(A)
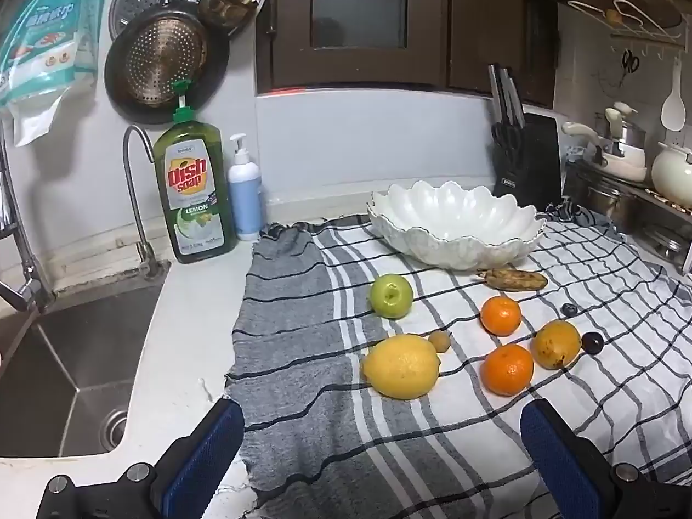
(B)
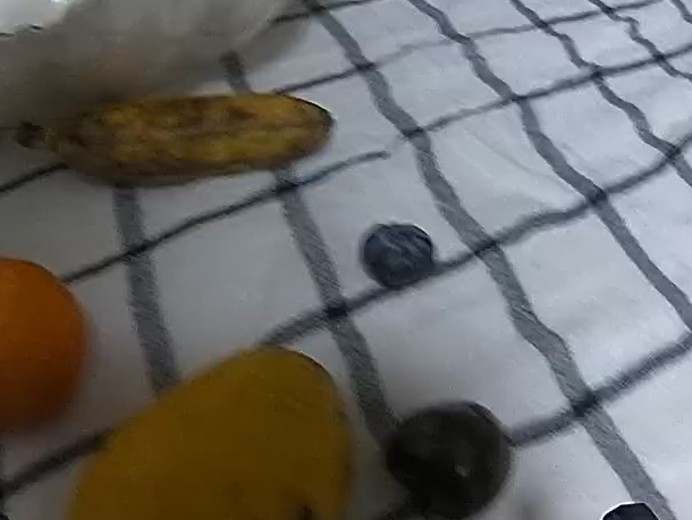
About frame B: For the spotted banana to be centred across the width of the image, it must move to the right.
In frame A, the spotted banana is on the right.
